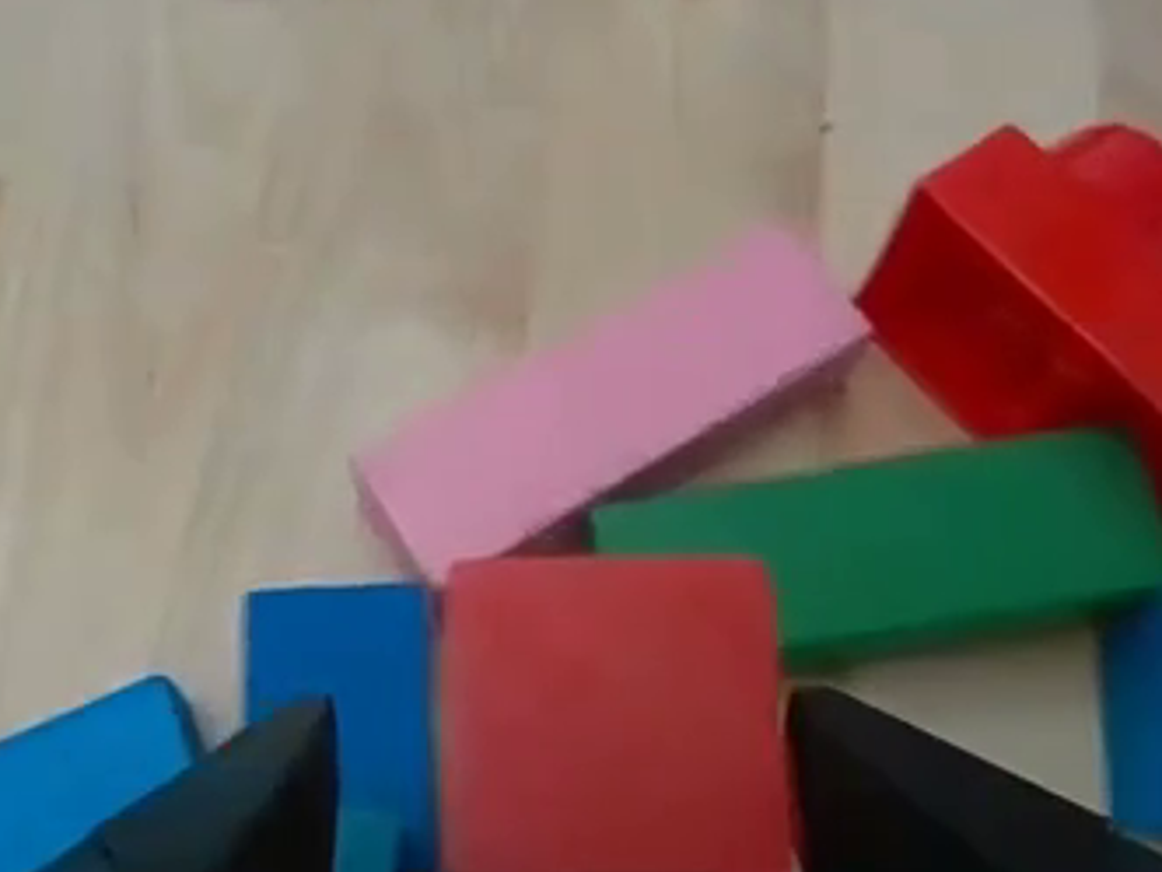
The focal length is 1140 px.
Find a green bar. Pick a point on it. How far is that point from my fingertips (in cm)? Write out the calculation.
Where the fingertips would meet: at (554, 764), depth ≈ 11.0 cm
Green bar: at (897, 548), depth ≈ 15.0 cm
Forward = object depth − fingertip depth = 15.0 − 11.0 = 4.0 cm
Right of the fingertips ≈ 4.9 cm
Down from the fingertips ≈ -2.1 cm
Distance = √(forward² + right² + down²) = √(4.0² + 4.9² + (-2.1)²) = 6.7 cm
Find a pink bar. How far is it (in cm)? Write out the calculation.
Pixel: (614, 397)
Opposite edges: (385, 524), (835, 282)
Span in pixels = √((835 − 385)² + (524 − 282)²) = 511 px
True span ≈ 7.6 cm
Depth = focal length × true span ÷ span in pixels = 1140 × 7.6 ÷ 511 = 17.0 cm
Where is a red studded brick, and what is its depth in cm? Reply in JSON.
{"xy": [1121, 309], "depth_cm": 14.4}
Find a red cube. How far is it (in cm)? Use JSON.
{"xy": [614, 723], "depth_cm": 9.8}
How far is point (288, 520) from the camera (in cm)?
17.1
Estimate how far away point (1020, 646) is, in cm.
15.9
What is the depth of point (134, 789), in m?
0.143
